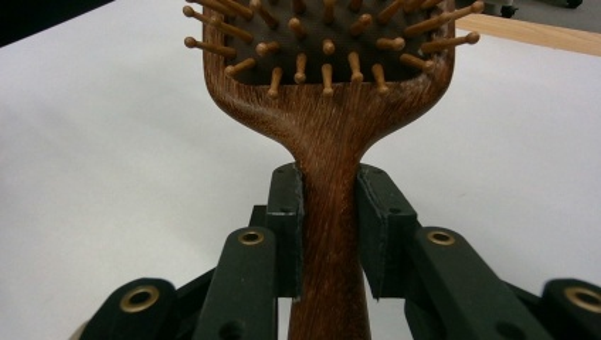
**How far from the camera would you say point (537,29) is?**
36.0 cm.

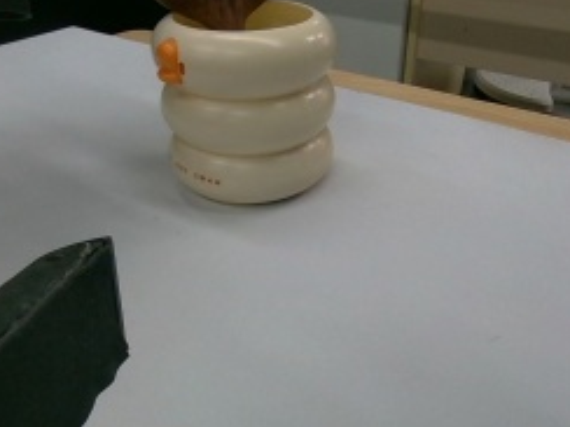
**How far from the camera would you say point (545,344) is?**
20.8 cm.

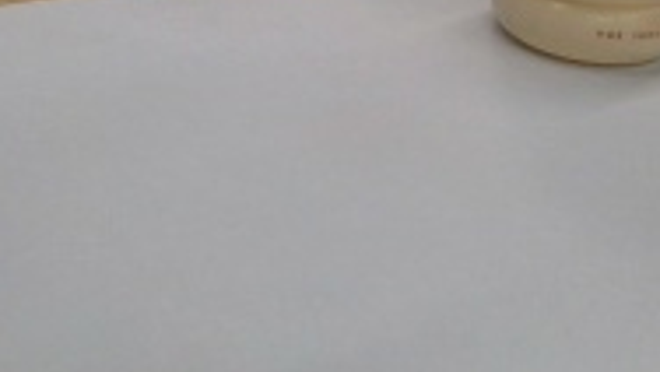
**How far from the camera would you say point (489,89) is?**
37.7 cm.

